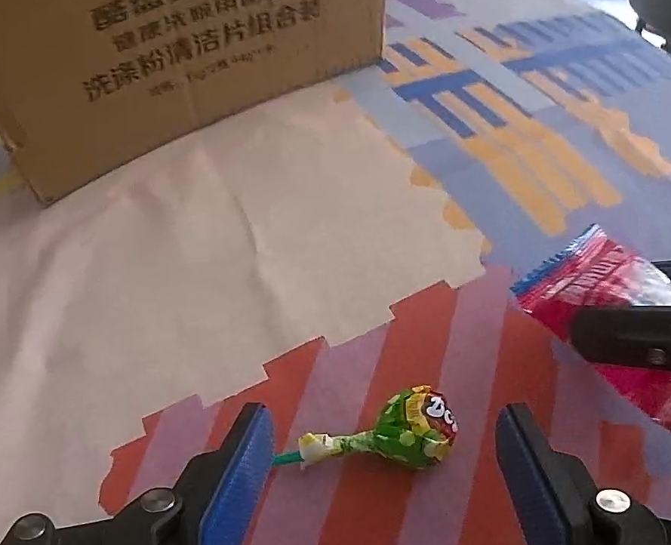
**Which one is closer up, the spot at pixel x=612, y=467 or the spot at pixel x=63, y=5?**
the spot at pixel x=612, y=467

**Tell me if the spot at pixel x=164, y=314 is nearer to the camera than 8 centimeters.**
nope

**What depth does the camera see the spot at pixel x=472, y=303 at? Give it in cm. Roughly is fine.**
17 centimeters

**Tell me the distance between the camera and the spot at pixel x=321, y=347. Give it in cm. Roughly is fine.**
17 centimeters

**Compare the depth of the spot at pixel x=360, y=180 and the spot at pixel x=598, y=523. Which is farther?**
the spot at pixel x=360, y=180

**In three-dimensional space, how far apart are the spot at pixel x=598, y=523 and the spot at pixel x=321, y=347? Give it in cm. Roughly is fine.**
12 centimeters

